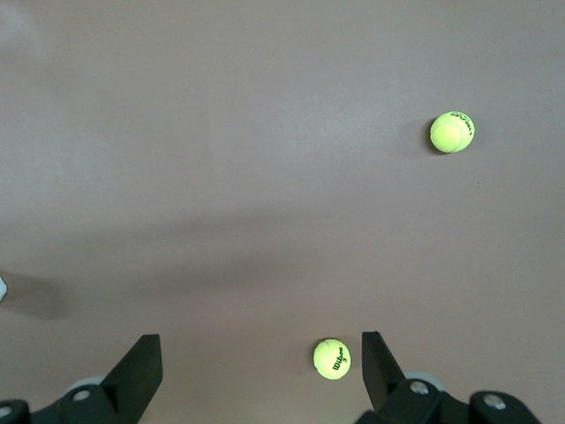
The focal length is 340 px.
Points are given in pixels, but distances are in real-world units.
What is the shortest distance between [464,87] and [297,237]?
1.281 feet

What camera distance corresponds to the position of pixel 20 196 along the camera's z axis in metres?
0.633

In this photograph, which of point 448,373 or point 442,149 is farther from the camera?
point 448,373

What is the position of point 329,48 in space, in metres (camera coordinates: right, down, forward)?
(0.077, -0.282, 0.580)

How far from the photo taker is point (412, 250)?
630mm

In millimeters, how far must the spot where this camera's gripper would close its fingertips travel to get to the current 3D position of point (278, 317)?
513

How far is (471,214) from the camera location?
0.617 m

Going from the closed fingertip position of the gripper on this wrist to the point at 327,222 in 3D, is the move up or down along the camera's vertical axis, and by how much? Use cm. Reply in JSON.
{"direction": "up", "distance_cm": 4.4}

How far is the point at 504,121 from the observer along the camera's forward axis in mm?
590

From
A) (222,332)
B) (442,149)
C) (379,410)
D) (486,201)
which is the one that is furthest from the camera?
(222,332)

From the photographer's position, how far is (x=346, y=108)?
595 millimetres

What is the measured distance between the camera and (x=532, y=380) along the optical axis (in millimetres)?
663

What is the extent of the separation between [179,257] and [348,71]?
1.484ft

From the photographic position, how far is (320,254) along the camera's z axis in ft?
2.088

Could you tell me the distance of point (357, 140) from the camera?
603 millimetres

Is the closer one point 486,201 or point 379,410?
point 379,410

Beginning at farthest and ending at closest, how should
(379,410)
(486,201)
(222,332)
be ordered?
(222,332), (486,201), (379,410)

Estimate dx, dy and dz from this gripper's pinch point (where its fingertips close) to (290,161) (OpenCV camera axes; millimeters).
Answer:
(20, -153, 448)

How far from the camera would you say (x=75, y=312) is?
66.7cm

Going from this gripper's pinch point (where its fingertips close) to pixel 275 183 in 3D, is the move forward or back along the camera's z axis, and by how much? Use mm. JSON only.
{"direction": "forward", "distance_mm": 454}

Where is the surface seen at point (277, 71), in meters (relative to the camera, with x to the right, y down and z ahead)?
(-0.012, -0.246, 0.588)

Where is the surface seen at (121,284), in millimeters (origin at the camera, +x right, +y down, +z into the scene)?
(-315, 138, 656)

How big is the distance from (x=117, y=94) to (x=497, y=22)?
2.170 feet

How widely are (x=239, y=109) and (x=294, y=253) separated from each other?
0.278 meters

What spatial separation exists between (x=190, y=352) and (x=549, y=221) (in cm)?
72.0

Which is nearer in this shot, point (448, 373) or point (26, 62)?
point (26, 62)

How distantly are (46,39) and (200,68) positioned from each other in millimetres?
274
